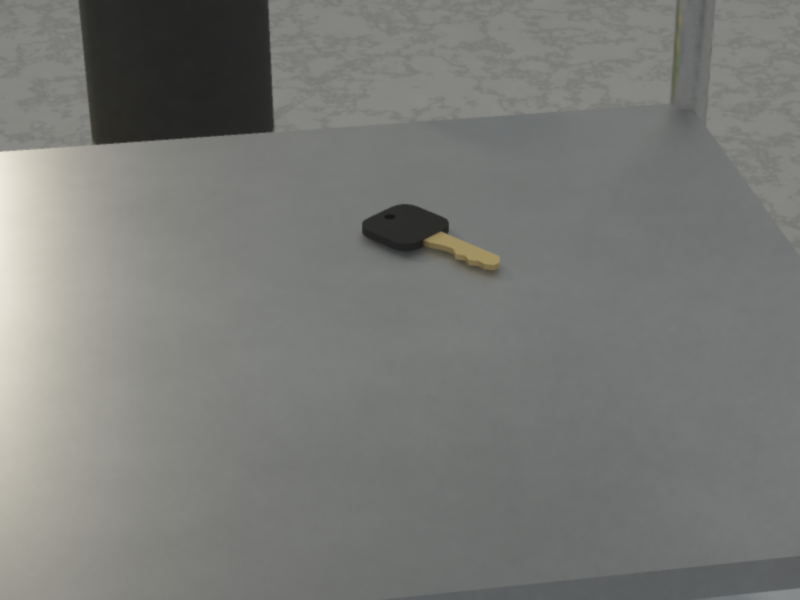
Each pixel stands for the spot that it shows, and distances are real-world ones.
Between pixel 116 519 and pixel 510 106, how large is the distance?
2.802m

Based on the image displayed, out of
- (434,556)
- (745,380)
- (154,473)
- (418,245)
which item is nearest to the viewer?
(434,556)

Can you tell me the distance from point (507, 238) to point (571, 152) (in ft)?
0.245

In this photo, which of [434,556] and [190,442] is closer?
[434,556]

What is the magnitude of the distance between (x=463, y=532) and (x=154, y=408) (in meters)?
0.109

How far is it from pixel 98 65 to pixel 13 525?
40.2cm

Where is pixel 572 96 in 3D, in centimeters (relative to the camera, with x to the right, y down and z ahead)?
(30.0, -35.4, 331.0)

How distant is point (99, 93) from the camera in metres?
0.883

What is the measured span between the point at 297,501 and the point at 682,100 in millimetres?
298

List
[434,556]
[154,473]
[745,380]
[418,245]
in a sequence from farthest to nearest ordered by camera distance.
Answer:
[418,245] → [745,380] → [154,473] → [434,556]

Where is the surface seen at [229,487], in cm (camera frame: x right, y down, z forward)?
(-4.7, 5.2, 52.6)

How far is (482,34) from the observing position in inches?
140.55

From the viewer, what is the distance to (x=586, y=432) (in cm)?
54.8

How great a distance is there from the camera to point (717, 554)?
0.497 m

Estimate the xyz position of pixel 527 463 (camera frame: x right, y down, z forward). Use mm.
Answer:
(36, 46, 535)

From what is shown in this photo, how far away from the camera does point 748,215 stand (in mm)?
667

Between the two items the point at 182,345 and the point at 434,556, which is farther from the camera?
the point at 182,345

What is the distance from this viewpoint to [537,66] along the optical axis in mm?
3431

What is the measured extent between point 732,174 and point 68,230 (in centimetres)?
24.0

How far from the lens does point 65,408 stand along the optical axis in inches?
22.13

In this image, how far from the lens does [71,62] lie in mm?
3469

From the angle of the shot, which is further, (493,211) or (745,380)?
(493,211)

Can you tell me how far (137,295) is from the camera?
2.039ft
